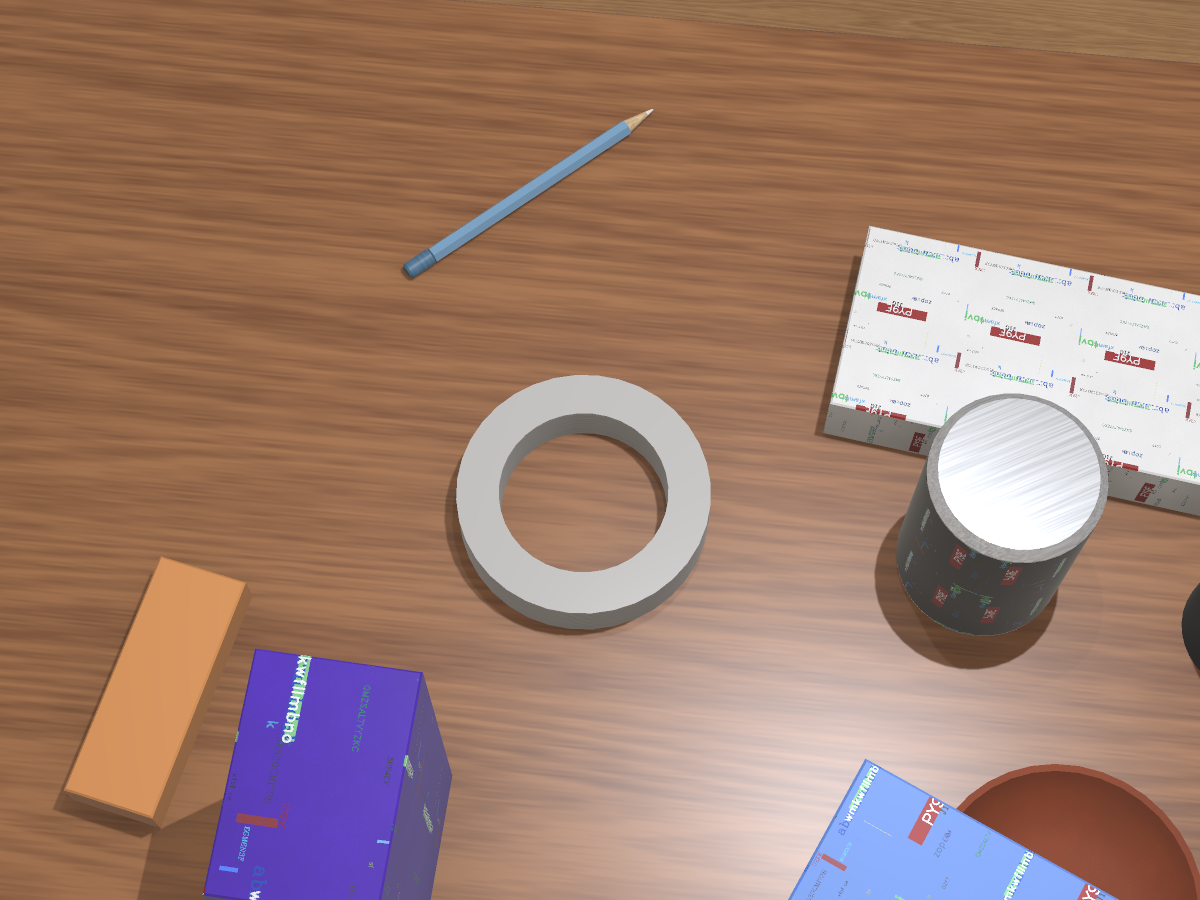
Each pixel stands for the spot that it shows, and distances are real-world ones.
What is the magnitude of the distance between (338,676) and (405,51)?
1.327ft

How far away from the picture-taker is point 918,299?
1001mm

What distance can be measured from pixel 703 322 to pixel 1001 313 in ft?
0.458

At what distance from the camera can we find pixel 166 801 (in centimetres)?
94.4

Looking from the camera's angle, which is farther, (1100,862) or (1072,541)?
(1100,862)

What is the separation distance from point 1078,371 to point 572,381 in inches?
9.00

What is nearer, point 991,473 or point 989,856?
point 989,856

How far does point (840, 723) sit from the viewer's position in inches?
37.99

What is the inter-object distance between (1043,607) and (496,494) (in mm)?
248

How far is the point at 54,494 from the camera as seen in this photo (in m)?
1.006

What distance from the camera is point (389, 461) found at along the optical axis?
101.1 centimetres

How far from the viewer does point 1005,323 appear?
0.996 metres

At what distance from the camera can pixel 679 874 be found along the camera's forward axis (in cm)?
94.1

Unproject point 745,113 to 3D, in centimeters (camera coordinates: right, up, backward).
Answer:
(7.2, 16.6, -107.9)

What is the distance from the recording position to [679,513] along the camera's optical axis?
3.202 feet

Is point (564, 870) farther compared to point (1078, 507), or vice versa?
point (564, 870)

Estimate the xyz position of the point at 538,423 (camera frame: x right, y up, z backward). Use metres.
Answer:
(-0.028, 0.012, -0.992)
